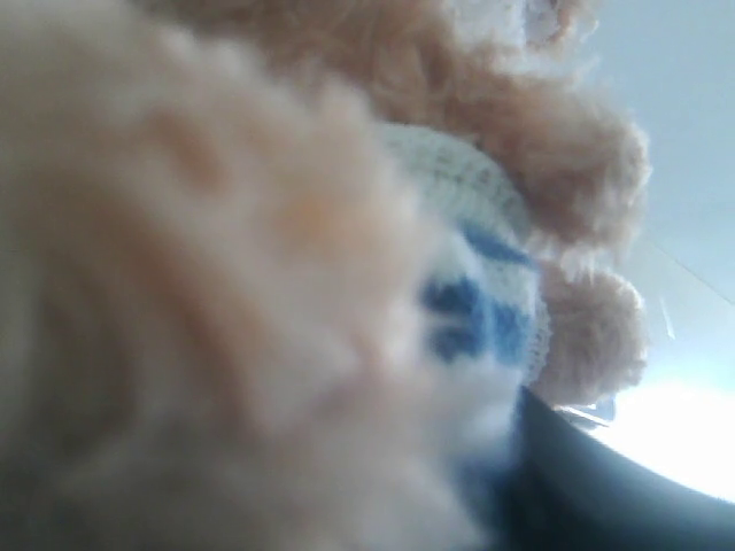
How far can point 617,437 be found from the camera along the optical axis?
0.624 m

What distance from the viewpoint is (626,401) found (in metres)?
0.683
